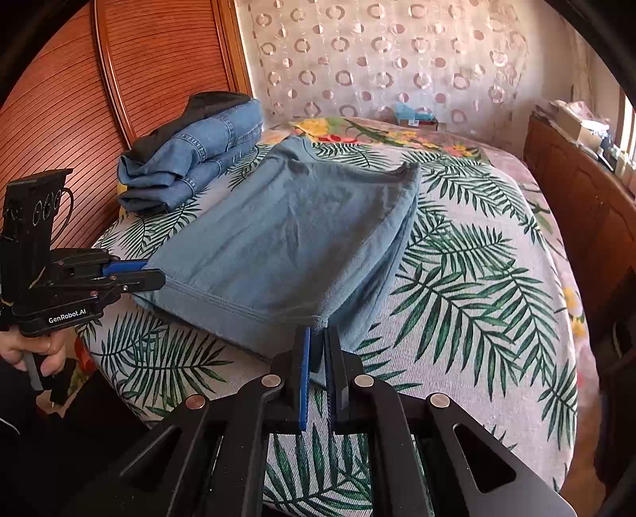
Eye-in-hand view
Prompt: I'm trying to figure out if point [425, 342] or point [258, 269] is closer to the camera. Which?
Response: point [425, 342]

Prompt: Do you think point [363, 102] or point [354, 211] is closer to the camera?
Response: point [354, 211]

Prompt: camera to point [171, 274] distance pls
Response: ~7.8 in

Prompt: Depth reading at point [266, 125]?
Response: ~79.6 in

